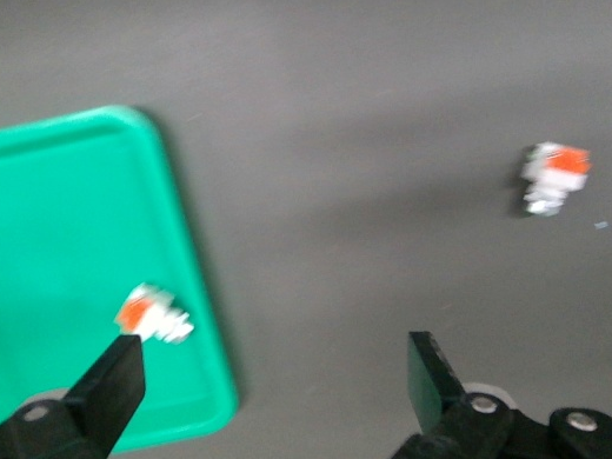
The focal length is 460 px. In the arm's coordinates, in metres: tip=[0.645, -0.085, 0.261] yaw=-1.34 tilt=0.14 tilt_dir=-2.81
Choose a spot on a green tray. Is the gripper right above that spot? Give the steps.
Green tray: pixel (55, 214)
Going straight down, the gripper lands at: (290, 194)
Error right in the picture: about -0.218 m
Error up in the picture: about -0.014 m
Picture right, in the arm's axes = (cos(yaw), sin(yaw)) = (cos(-1.34), sin(-1.34)) = (0.229, -0.973)
Picture up, in the arm's axes = (-sin(yaw), cos(yaw)) = (0.973, 0.229)
Move = error right * picture right + error up * picture up = -0.218 * (0.229, -0.973) + (-0.014) * (0.973, 0.229) = (-0.064, 0.209) m
Goal = tip + move = (0.645, -0.085) + (-0.064, 0.209) = (0.581, 0.124) m
Length of the move = sqrt((-0.064)^2 + 0.209^2) = 0.219 m
Lined up (within 0.02 m)? 0.219 >= 0.02, so no
